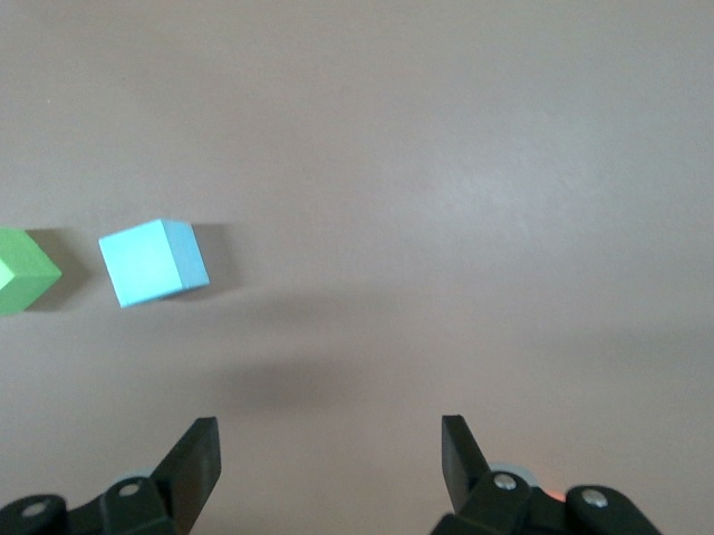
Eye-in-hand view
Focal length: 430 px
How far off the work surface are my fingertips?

24.3 centimeters

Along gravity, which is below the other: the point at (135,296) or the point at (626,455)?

the point at (626,455)

